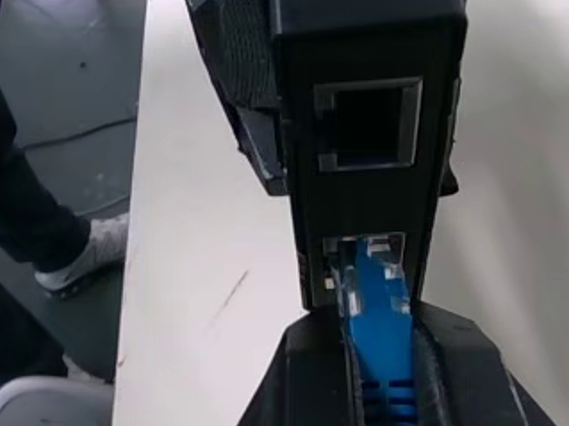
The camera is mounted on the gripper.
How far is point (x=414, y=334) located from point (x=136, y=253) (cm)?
20.4
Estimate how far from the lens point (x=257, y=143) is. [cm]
10.9
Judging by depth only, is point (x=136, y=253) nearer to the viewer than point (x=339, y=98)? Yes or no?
no
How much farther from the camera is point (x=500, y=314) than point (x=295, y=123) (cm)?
11.9
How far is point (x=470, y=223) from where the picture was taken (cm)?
22.2
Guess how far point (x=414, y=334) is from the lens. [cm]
8.1
